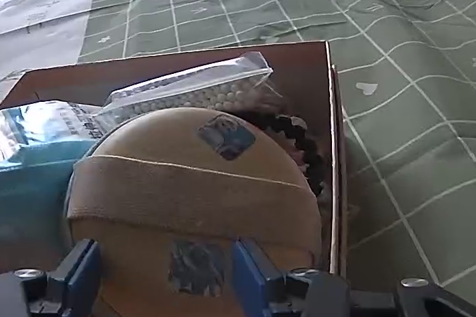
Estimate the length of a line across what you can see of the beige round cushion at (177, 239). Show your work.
True size ≈ 8.4 cm
Endpoints: (105, 303), (281, 148)
Apparent size = √((281 - 105)² + (303 - 148)²) = 235 px
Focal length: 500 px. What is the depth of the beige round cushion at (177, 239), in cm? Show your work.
Depth = focal length · true size / apparent size = 500 · 8.4 / 235 = 17.9 cm
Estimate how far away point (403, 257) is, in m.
0.201
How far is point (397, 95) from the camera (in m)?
0.290
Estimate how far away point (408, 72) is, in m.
0.305
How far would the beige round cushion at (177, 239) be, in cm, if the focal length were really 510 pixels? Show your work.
Depth = focal length · true size / apparent size = 510 · 8.4 / 235 = 18.2 cm
